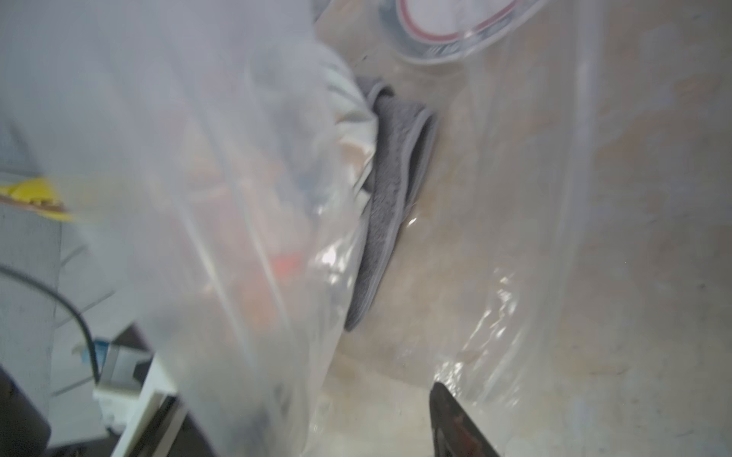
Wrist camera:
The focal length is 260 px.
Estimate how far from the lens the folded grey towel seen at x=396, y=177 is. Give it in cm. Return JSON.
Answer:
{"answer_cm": 18.9}
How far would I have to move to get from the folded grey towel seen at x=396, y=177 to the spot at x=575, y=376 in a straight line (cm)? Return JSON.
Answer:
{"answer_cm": 14.8}
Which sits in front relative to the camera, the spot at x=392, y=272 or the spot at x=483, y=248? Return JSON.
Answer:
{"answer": "spot at x=483, y=248"}
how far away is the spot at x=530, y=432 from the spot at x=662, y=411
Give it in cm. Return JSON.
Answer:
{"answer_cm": 5.7}
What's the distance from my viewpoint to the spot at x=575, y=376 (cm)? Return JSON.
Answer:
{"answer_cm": 13.1}
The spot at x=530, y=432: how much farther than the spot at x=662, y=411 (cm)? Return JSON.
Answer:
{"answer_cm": 3.1}
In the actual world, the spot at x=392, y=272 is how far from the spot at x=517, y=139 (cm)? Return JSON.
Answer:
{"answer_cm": 12.1}
